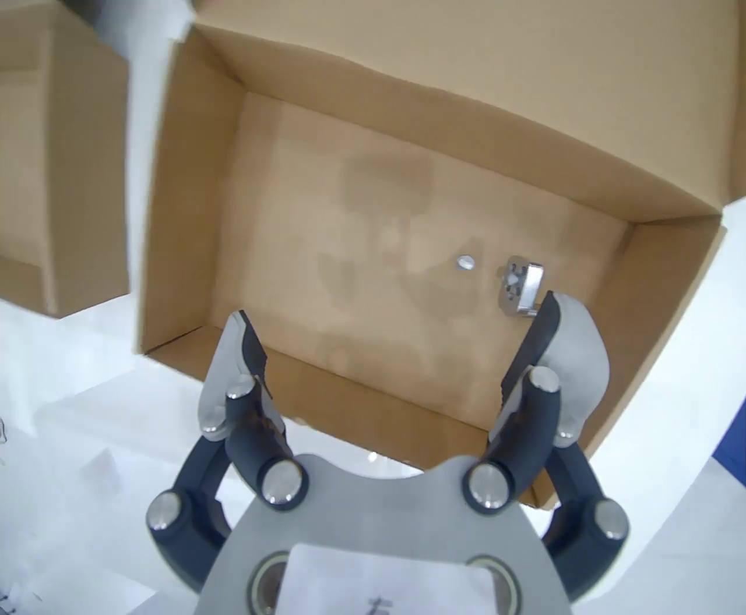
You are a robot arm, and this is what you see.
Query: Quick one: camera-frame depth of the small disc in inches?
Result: 8.4 in.
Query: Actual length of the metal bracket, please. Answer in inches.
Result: 1.6 in.
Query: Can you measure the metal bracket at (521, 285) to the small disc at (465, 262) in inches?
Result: 1.7 in.
